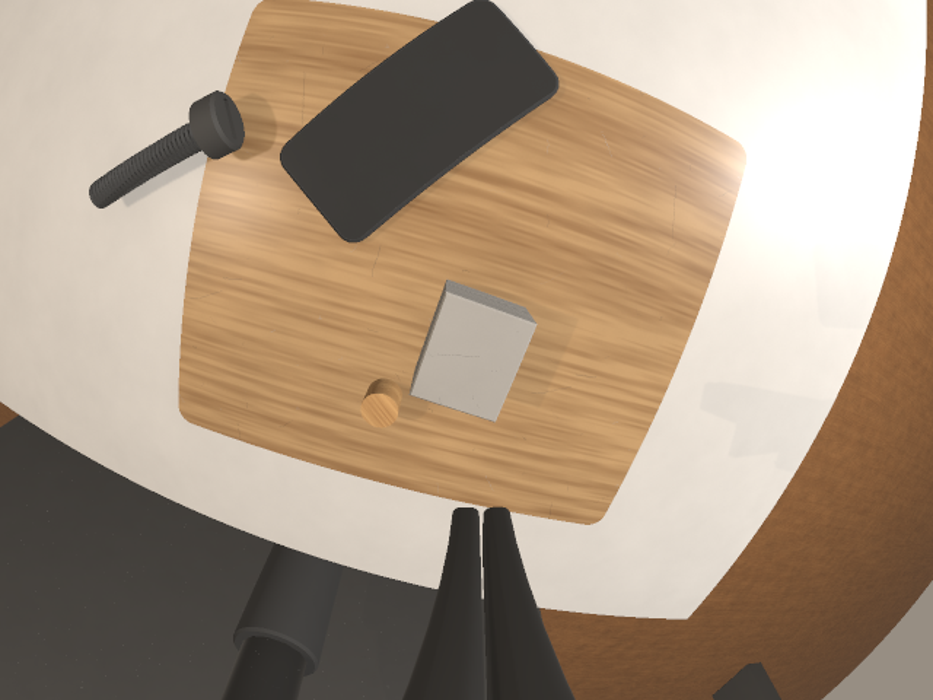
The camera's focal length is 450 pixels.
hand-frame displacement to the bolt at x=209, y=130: Left by 0.138 m, up by 0.122 m and forward by 0.130 m
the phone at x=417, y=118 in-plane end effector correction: Left by 0.030 m and up by 0.122 m
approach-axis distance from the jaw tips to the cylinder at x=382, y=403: 0.146 m
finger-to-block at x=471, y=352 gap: 0.131 m
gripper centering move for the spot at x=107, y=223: Left by 0.253 m and up by 0.083 m
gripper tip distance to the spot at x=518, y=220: 0.185 m
